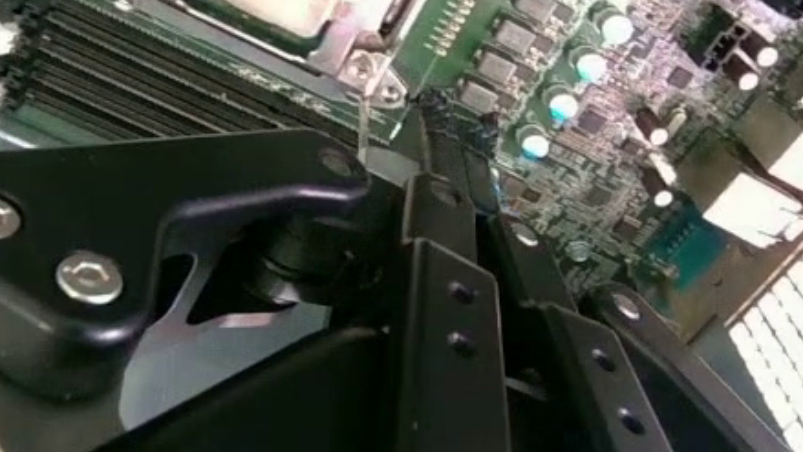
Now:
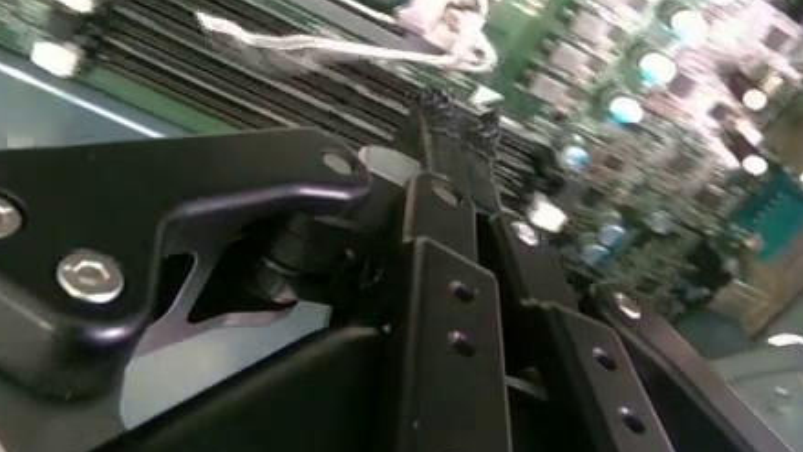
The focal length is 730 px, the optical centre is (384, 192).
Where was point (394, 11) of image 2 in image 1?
[305, 53]
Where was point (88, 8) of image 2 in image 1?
[9, 51]
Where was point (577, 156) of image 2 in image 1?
hidden
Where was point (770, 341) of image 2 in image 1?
hidden
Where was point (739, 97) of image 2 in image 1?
[647, 134]
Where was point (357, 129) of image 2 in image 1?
hidden
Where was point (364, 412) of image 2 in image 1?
on the gripper
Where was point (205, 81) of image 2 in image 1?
[130, 118]
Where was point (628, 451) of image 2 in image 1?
on the gripper
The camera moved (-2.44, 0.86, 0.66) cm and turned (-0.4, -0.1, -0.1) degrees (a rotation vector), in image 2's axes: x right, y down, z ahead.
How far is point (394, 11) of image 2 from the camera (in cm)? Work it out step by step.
In image 1: (305, 53)
Lens distortion: small
With the camera's turn undone = (305, 53) rotated by (0.4, 0.1, 0.1) degrees = (306, 48)
Disparity in x = 306 - 394 = -88 px
Pixels from centre = 306 - 384 = -78 px
Depth = (focal length * move right - pixels from centre * move ahead) / disparity = (730 * (-2.44) - (-78) * 0.66) / (-88) = (-1781.2 - (-51.48)) / (-88) = -1729.72 / (-88) = 19.7 cm
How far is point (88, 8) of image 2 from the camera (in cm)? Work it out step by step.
In image 1: (9, 51)
Lens distortion: small
With the camera's turn undone = (9, 51) rotated by (0.4, 0.1, 0.1) degrees = (10, 45)
Disparity in x = 10 - 88 = -78 px
Pixels from centre = 10 - 384 = -374 px
Depth = (focal length * move right - pixels from centre * move ahead) / disparity = (730 * (-2.44) - (-374) * 0.66) / (-78) = (-1781.2 - (-246.84)) / (-78) = -1534.36 / (-78) = 19.7 cm
